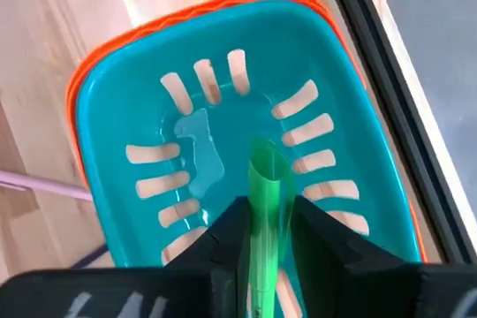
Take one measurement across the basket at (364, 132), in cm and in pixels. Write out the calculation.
Physical size ≈ 17.3 cm
Edges: (73, 135), (382, 129)
Size in the image = sqrt((382 - 73)^2 + (135 - 129)^2) = 309 px
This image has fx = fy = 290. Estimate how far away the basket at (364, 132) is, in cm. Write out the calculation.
Distance from the camera = focal length * physical size / size in the image = 290 * 17.3 / 309 = 16.2 cm
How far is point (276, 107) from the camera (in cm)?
25.7
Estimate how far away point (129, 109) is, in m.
0.198
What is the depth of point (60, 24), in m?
0.261
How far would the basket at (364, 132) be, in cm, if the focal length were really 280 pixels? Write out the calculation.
Distance from the camera = focal length * physical size / size in the image = 280 * 17.3 / 309 = 15.7 cm
